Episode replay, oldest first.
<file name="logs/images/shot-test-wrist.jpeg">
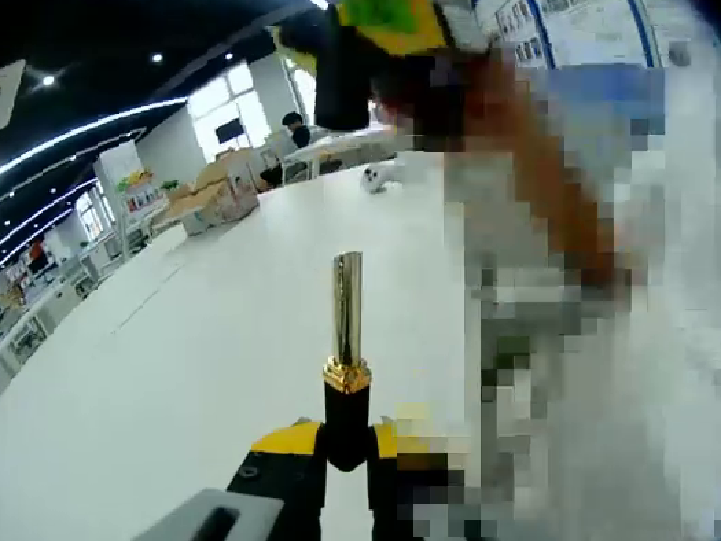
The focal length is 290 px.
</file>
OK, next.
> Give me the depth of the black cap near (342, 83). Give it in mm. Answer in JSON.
{"estimate_mm": 84}
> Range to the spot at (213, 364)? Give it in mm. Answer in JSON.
{"estimate_mm": 265}
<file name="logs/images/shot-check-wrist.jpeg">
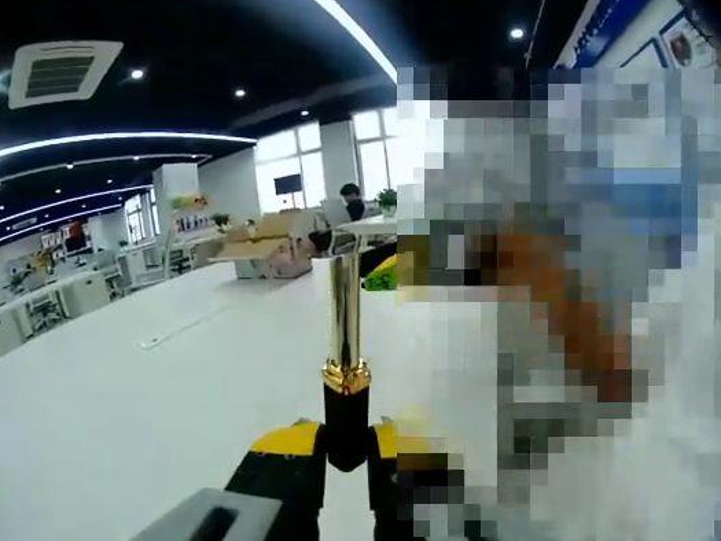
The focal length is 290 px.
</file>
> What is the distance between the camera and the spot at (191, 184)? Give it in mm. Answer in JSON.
{"estimate_mm": 4344}
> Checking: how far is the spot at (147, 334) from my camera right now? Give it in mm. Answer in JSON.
{"estimate_mm": 508}
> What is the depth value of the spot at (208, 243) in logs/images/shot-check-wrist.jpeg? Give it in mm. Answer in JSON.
{"estimate_mm": 3658}
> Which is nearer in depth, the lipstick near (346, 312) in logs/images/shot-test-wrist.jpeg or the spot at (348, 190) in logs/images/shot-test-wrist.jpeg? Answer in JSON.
{"estimate": "lipstick near (346, 312) in logs/images/shot-test-wrist.jpeg"}
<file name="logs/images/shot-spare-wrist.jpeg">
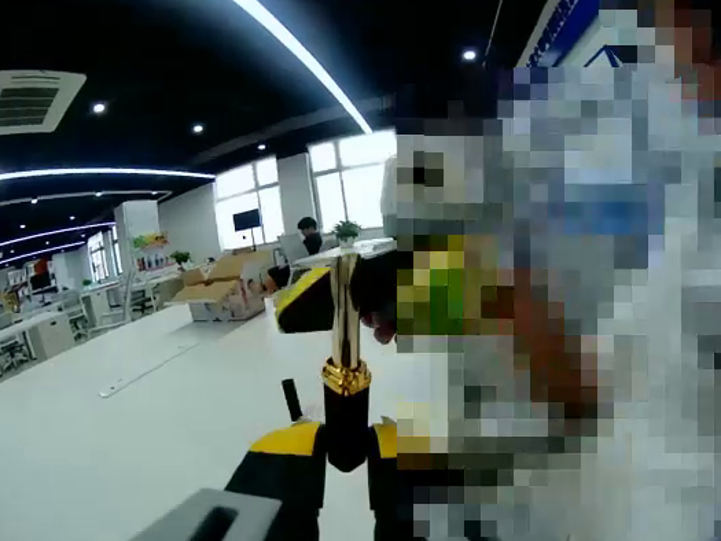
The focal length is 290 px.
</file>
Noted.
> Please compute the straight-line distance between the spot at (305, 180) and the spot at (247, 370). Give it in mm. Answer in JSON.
{"estimate_mm": 5127}
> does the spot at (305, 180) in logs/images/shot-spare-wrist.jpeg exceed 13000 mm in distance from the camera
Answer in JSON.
{"estimate": false}
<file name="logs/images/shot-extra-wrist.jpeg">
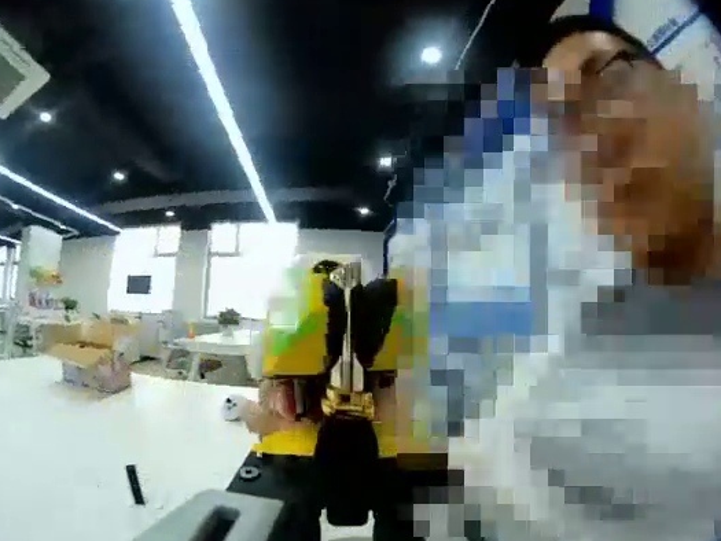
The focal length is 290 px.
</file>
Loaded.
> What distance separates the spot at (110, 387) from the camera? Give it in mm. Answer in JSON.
{"estimate_mm": 525}
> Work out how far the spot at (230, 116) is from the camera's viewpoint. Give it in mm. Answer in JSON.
{"estimate_mm": 2022}
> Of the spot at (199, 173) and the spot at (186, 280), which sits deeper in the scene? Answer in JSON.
{"estimate": "spot at (186, 280)"}
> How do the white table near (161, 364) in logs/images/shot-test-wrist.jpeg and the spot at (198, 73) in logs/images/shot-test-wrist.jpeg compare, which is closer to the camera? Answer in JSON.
{"estimate": "white table near (161, 364) in logs/images/shot-test-wrist.jpeg"}
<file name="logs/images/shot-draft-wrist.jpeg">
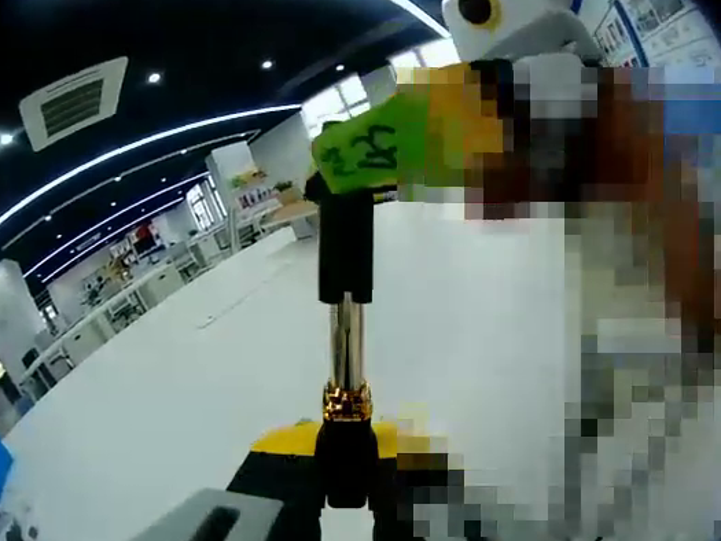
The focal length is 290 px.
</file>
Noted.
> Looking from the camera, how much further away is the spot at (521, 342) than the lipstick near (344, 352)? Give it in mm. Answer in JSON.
{"estimate_mm": 135}
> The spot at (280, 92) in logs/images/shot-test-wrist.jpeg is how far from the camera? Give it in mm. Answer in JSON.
{"estimate_mm": 4320}
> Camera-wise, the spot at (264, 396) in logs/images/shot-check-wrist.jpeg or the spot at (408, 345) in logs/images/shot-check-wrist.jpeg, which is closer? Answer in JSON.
{"estimate": "spot at (264, 396) in logs/images/shot-check-wrist.jpeg"}
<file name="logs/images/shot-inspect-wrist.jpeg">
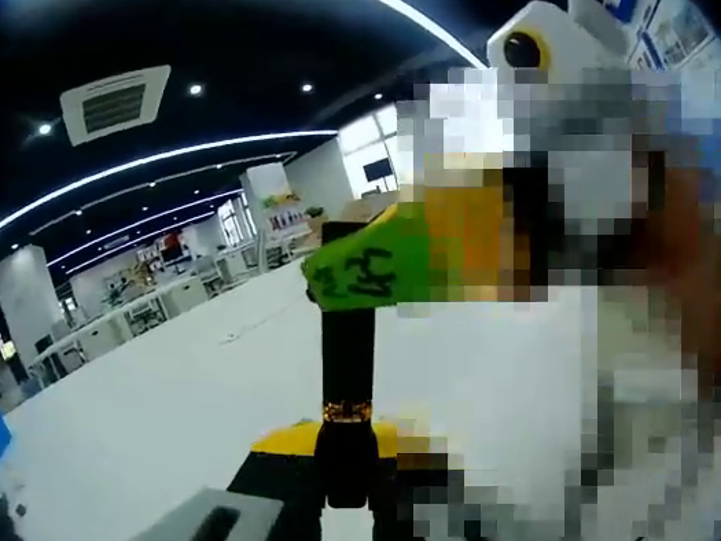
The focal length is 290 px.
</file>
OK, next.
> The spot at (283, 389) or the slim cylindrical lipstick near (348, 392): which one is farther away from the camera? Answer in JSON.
{"estimate": "spot at (283, 389)"}
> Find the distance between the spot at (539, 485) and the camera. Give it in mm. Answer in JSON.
{"estimate_mm": 118}
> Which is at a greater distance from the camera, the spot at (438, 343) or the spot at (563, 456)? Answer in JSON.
{"estimate": "spot at (438, 343)"}
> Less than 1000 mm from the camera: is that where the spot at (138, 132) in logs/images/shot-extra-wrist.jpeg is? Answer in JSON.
{"estimate": false}
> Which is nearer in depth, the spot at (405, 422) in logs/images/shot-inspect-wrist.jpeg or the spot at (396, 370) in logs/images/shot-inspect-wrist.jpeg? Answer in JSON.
{"estimate": "spot at (405, 422) in logs/images/shot-inspect-wrist.jpeg"}
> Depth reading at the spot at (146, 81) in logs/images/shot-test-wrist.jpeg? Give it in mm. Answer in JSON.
{"estimate_mm": 2905}
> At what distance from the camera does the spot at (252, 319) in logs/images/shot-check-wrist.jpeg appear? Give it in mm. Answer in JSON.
{"estimate_mm": 565}
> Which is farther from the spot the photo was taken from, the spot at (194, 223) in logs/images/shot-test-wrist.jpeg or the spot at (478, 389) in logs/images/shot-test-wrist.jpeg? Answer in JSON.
{"estimate": "spot at (194, 223) in logs/images/shot-test-wrist.jpeg"}
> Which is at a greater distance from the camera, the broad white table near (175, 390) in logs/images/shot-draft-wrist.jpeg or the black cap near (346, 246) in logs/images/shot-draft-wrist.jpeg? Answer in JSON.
{"estimate": "broad white table"}
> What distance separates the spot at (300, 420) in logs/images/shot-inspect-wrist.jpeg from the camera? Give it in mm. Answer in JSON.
{"estimate_mm": 258}
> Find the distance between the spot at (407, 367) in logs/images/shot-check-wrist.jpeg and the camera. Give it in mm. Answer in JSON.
{"estimate_mm": 354}
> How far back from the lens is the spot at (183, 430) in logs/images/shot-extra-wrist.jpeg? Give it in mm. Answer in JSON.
{"estimate_mm": 438}
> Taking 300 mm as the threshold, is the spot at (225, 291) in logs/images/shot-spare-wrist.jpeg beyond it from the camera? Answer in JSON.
{"estimate": true}
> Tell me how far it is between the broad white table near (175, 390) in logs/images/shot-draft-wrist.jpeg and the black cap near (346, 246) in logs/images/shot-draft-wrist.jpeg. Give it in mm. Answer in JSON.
{"estimate_mm": 395}
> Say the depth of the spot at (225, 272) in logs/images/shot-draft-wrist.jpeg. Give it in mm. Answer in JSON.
{"estimate_mm": 916}
